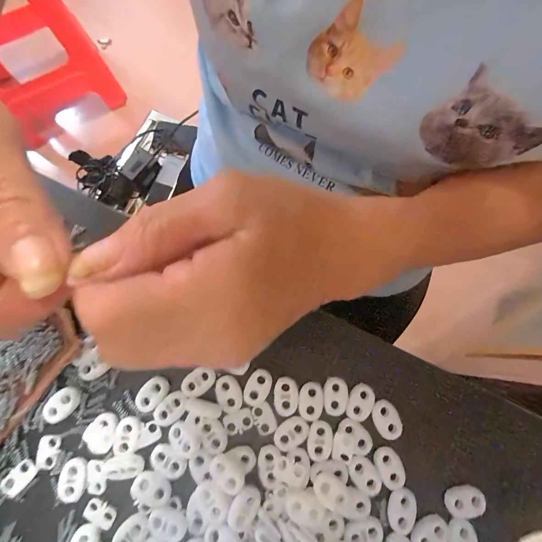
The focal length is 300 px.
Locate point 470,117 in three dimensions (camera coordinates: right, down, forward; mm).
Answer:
(105, -81, 157)

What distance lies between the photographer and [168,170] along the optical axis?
66.5 cm

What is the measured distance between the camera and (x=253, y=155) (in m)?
0.280

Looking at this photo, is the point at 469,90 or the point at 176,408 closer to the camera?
the point at 469,90

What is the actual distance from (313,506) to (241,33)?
0.908 feet

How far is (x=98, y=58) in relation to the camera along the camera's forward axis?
1.074 meters

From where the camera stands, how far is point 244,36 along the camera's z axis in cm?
17.8

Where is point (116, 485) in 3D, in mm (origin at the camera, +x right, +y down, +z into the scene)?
(-93, 130, 180)

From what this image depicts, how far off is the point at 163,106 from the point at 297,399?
52.87 inches

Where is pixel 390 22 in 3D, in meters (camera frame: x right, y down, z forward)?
(0.062, -0.129, 0.155)

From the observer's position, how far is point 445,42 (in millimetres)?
147

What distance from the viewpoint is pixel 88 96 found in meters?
1.086

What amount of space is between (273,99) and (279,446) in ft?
0.744

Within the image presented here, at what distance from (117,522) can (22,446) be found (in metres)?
0.075

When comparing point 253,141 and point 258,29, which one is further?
point 253,141

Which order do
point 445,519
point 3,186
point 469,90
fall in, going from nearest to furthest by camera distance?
point 3,186 < point 469,90 < point 445,519

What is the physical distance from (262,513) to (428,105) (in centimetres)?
24.6

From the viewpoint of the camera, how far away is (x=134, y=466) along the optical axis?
0.178m

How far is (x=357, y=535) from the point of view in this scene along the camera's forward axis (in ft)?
0.555

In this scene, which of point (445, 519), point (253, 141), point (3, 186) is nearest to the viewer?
point (3, 186)

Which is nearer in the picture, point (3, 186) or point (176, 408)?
point (3, 186)

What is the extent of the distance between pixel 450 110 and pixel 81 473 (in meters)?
0.294

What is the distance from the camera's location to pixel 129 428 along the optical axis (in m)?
0.184
